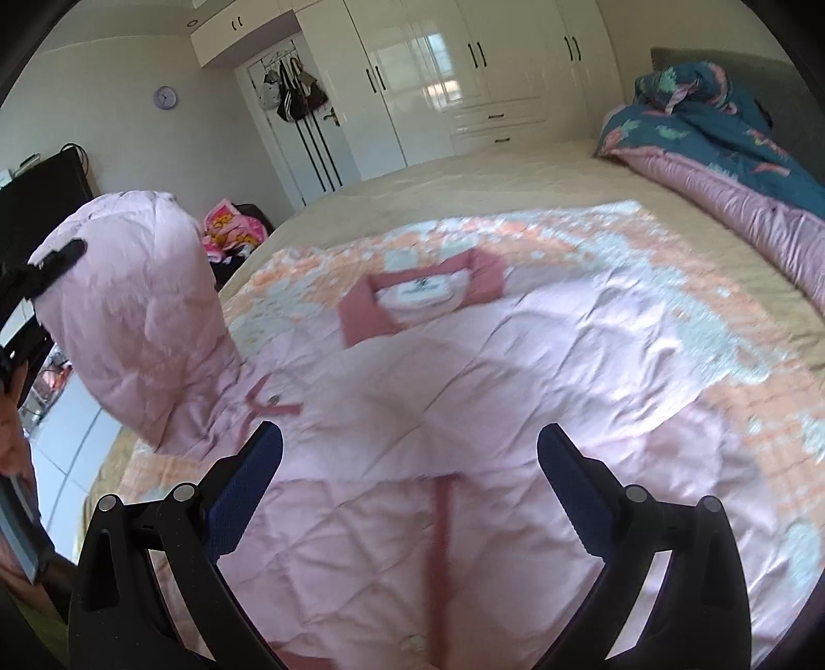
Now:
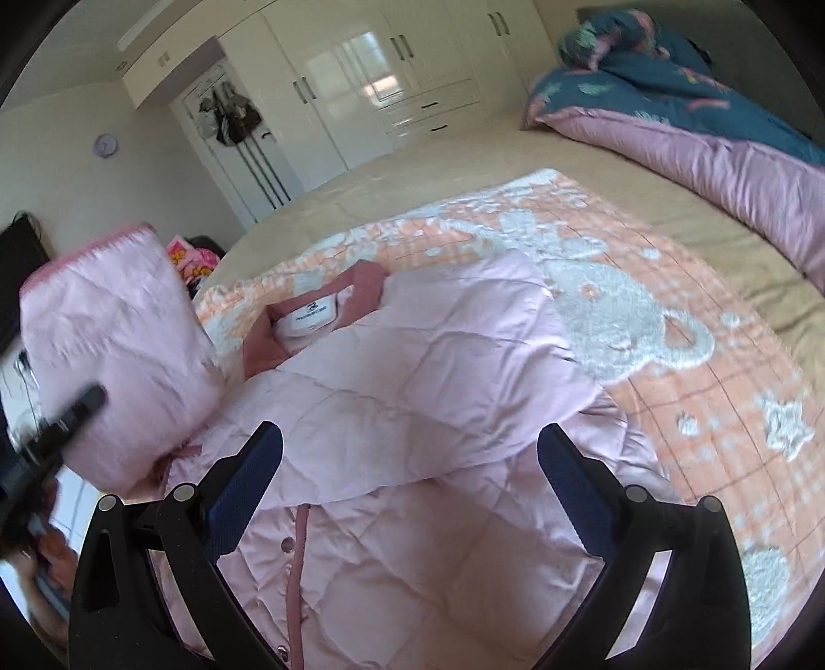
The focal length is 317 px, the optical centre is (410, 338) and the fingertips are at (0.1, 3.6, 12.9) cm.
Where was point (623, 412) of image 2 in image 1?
[719, 407]
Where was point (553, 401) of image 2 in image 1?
[680, 389]
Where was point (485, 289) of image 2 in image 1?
[617, 294]
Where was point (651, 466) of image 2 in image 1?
[735, 450]
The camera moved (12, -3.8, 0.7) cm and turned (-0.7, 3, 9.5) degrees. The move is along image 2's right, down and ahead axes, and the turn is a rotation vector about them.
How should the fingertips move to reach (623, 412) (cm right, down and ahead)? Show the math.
In image 1: (719, 407)
Lens distortion: too large to triangulate
Estimated depth ≈ 17.7 cm
Right of the camera ≈ 14.6 cm
Down from the camera ≈ 5.1 cm
From the fingertips = (right, down, depth) − fingertips = (14.6, 5.1, 17.7) − (0.1, 3.6, 12.9) = (14.5, 1.5, 4.8) cm
Between the fingers? no
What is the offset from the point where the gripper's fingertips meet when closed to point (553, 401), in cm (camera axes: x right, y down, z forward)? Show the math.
In image 1: (680, 389)
Lens distortion: too large to triangulate
Estimated depth ≈ 19.2 cm
Right of the camera ≈ 9.4 cm
Down from the camera ≈ 4.2 cm
From the fingertips = (right, down, depth) − fingertips = (9.4, 4.2, 19.2) − (0.1, 3.6, 12.9) = (9.3, 0.6, 6.3) cm
Between the fingers? no
